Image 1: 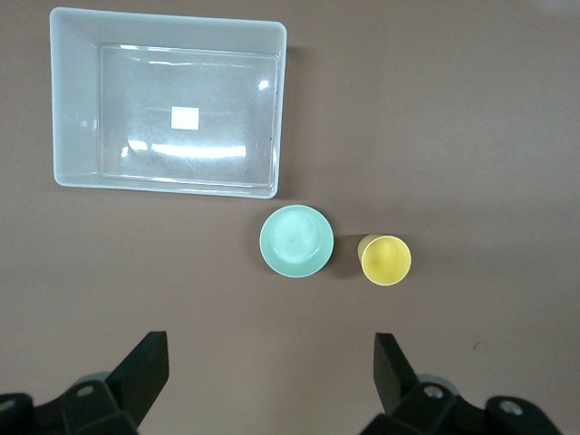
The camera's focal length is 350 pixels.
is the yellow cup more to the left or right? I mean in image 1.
right
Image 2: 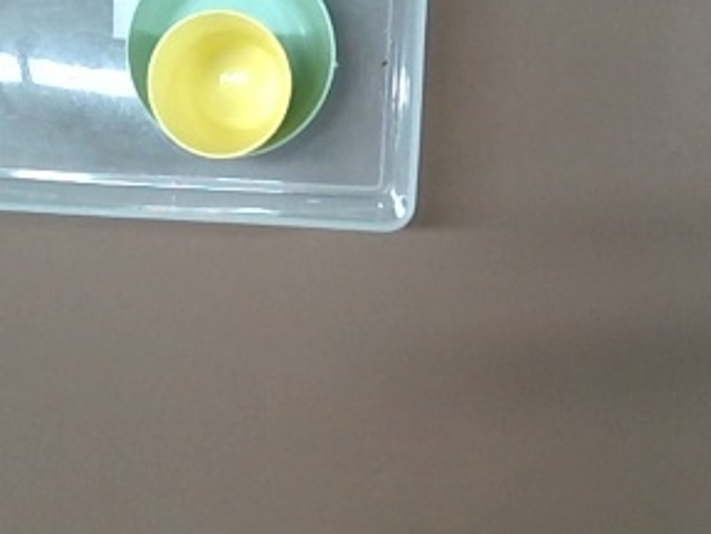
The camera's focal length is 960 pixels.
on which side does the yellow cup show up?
left
